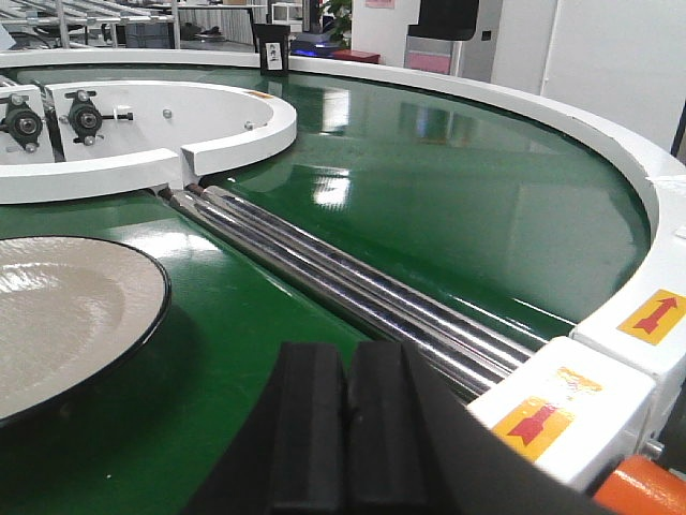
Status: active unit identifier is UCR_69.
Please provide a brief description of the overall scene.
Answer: The photo shows glossy green surfaces, resembling a conveyor, bordered by white rails and divided by shiny parallel bars. A pale, round object with a dark rim lies at the left, while dark gripper fingers appear at the bottom centre. White structures and various items are visible in the background.
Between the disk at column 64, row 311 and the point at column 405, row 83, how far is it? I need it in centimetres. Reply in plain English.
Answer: Straight-line distance, the point at column 405, row 83 to the disk at column 64, row 311: 113.4 centimetres.
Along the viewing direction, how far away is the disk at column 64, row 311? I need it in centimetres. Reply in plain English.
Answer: From the look of it, the disk at column 64, row 311 is 36.7 centimetres from the camera.
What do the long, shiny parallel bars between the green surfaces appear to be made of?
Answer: Metal
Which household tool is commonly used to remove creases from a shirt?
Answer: An iron
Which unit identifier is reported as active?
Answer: UCR_69
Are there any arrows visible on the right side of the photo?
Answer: Yes, red arrows are visible on the orange labels there.
